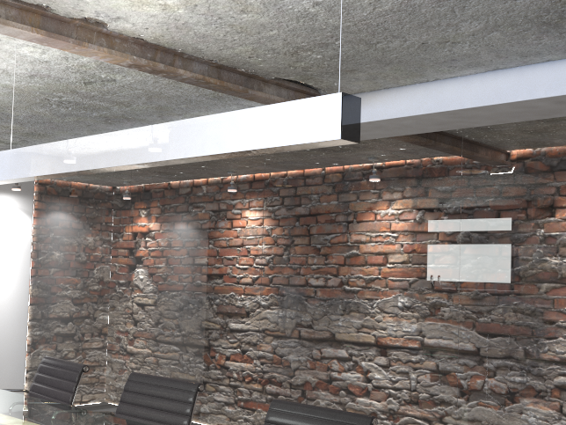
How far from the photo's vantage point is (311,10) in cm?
250

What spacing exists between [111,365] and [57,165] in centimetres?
384

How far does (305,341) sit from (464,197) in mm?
1393

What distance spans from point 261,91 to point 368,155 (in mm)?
1460

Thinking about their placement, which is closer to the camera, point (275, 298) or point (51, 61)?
point (51, 61)

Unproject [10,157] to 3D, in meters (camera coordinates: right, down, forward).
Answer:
(-1.01, -0.20, 2.90)

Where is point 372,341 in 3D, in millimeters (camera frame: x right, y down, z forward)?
(519, 753, 4517)

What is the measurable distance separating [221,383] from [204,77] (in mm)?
2825

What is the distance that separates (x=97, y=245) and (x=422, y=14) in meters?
4.51

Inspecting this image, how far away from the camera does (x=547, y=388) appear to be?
12.4 ft

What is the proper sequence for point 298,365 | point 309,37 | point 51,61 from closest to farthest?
point 309,37 < point 51,61 < point 298,365

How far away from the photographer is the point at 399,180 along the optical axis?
4.48 m

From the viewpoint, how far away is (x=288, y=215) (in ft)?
16.5

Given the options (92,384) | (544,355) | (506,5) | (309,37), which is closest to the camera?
(506,5)

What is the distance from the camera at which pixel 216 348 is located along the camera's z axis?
540 centimetres

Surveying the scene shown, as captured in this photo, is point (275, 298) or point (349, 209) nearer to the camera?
point (349, 209)

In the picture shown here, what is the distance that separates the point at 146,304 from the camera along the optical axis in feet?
19.6

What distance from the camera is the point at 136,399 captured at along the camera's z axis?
349cm

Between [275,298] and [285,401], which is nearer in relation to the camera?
[285,401]

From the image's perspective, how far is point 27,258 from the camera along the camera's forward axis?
715 cm

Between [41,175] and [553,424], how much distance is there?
2649mm

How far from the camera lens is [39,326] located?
6984mm

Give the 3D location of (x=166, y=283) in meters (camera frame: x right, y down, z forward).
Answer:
(-0.87, 0.53, 5.83)
